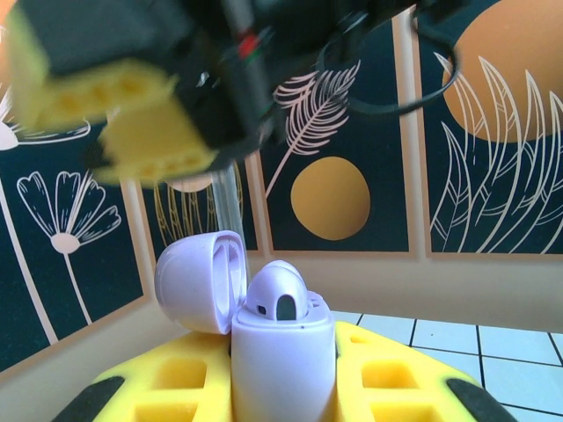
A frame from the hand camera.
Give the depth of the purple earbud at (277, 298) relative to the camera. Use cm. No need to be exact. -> 6 centimetres
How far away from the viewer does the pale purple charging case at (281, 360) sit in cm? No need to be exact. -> 6 centimetres
